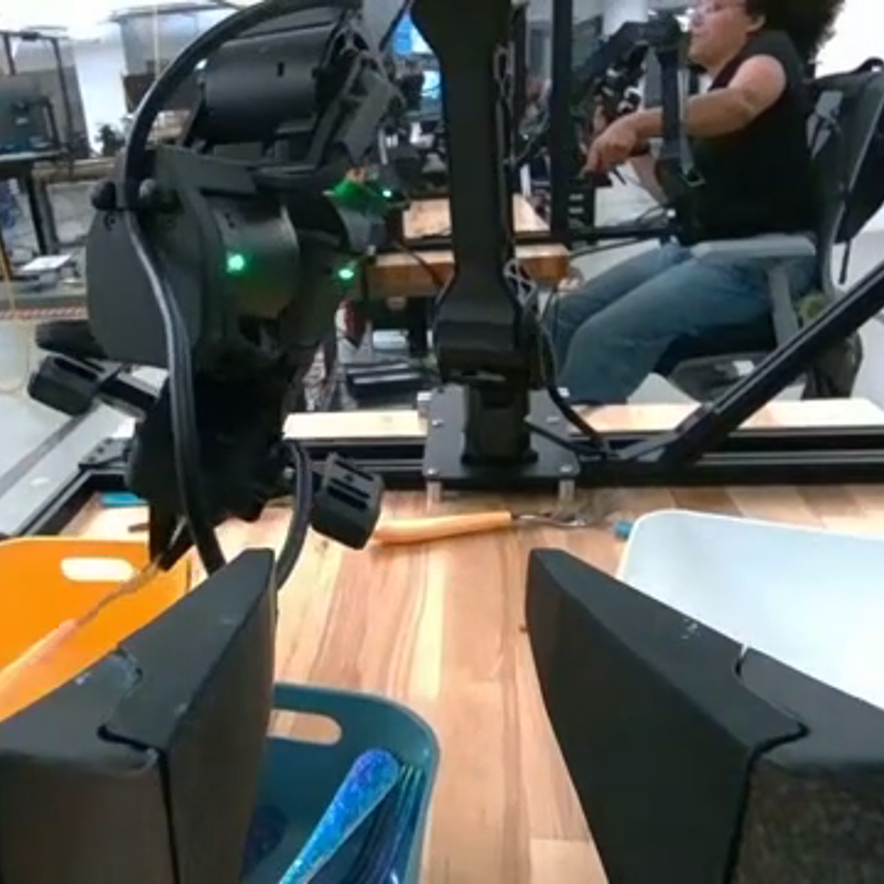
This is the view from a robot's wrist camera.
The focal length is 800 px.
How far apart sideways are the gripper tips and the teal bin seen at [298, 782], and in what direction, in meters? Left: 0.029 meters.
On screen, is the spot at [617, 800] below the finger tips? Yes.
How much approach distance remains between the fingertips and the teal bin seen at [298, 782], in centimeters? Approx. 18.7 centimeters.
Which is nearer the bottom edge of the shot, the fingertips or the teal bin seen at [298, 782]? The teal bin seen at [298, 782].
